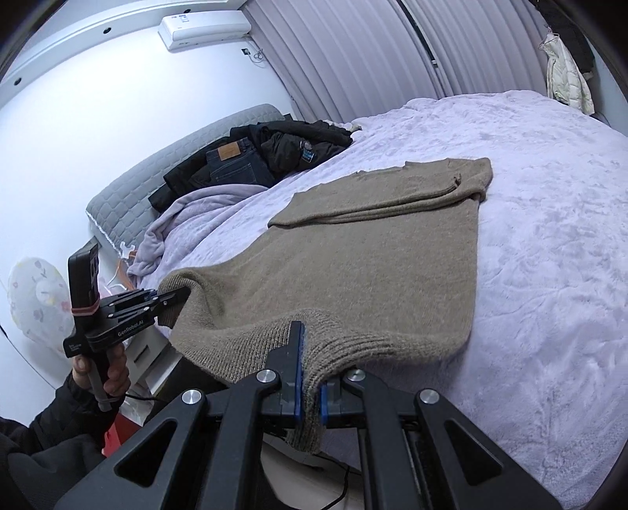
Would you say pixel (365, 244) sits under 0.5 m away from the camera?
yes

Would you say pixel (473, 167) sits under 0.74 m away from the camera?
yes

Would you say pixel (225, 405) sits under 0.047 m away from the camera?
no

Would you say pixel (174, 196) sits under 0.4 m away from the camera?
no

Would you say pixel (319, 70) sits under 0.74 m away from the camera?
no

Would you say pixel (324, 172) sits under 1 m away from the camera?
yes

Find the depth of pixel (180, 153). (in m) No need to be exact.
Its depth is about 1.18 m.

